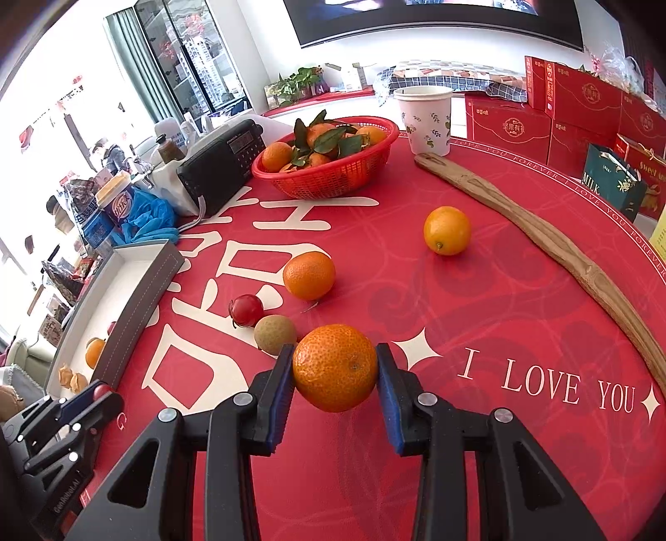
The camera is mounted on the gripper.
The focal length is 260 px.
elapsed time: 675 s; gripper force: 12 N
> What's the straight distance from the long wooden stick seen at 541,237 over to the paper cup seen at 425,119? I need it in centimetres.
approximately 17.8 cm
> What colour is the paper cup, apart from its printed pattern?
White
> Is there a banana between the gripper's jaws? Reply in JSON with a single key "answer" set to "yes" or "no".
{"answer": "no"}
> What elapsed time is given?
675 s
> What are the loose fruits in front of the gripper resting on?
A tablecloth with printed lettering
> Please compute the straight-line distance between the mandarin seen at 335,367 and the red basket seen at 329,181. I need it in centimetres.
approximately 18.1 cm
